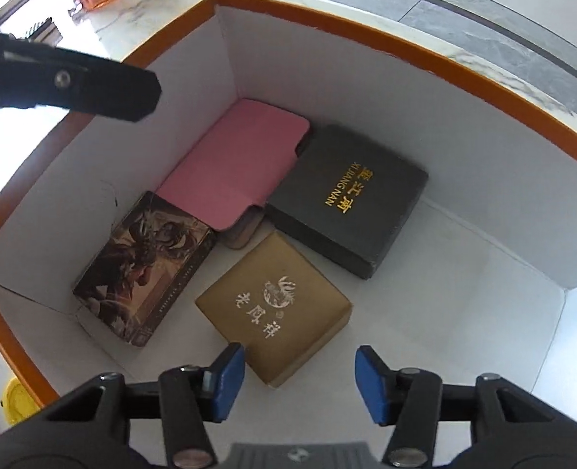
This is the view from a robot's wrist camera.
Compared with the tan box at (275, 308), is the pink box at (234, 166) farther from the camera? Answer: Yep
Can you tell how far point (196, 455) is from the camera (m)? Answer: 0.05 m
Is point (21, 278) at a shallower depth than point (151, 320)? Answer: Yep
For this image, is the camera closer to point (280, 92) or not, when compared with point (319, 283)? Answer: Nope
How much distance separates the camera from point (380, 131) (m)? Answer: 0.21 m
